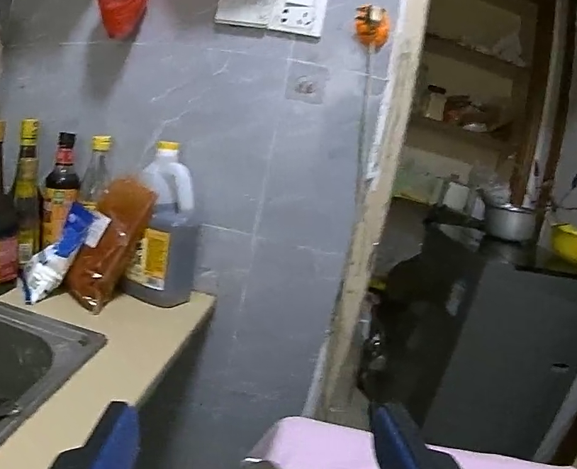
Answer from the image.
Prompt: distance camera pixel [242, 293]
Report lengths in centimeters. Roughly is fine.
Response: 75

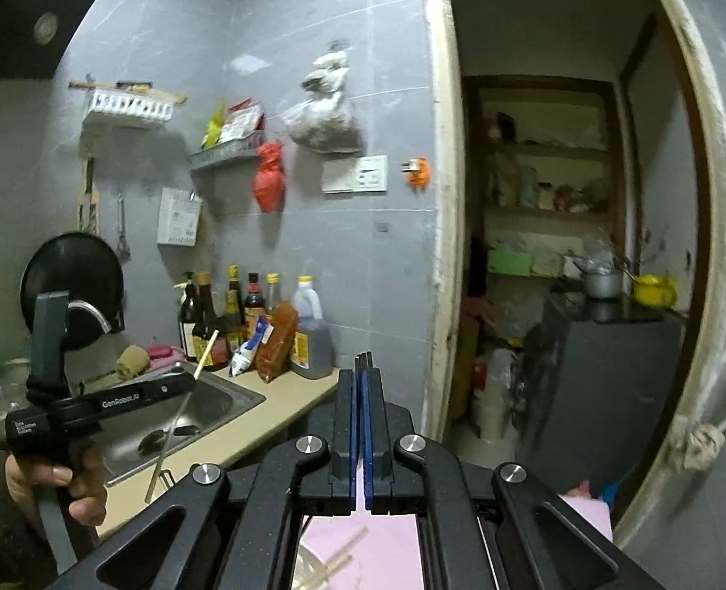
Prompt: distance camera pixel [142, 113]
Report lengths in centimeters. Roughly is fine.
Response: 60

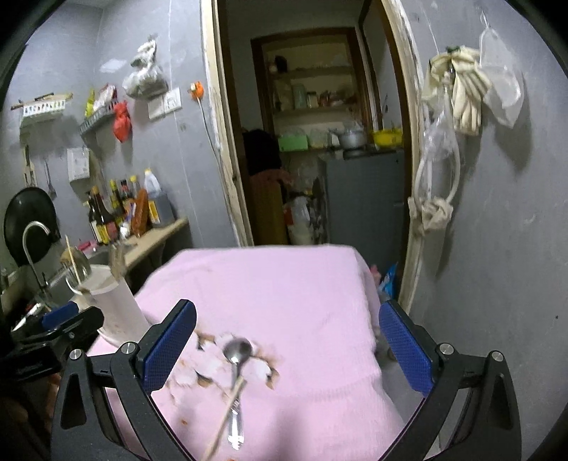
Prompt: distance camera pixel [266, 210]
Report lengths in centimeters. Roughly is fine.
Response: 168

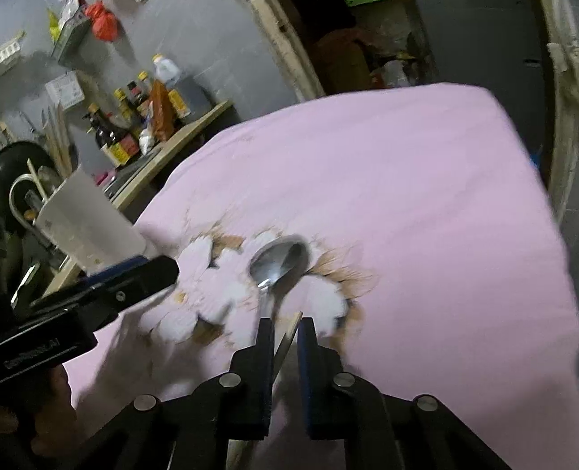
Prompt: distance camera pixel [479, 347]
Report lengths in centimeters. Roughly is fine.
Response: 9

